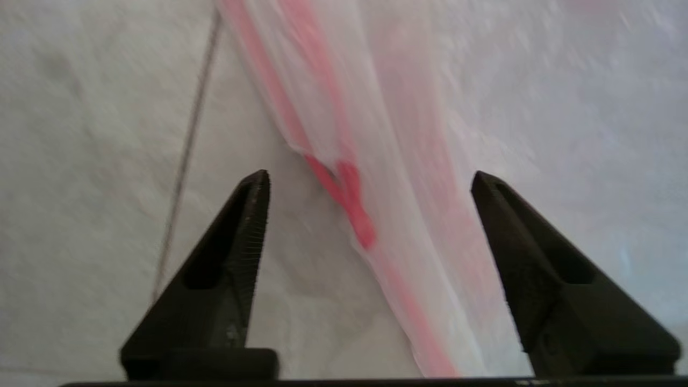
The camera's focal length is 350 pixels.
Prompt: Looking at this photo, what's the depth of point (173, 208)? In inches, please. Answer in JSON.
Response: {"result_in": 6.4}

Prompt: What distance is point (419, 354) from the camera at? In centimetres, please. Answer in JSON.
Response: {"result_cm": 22.9}

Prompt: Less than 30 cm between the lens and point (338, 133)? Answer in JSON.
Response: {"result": true}

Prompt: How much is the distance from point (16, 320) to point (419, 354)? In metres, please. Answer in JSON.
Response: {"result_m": 0.226}

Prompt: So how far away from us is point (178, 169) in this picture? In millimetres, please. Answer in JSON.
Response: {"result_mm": 156}

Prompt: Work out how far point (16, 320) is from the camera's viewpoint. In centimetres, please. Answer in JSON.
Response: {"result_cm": 16.5}

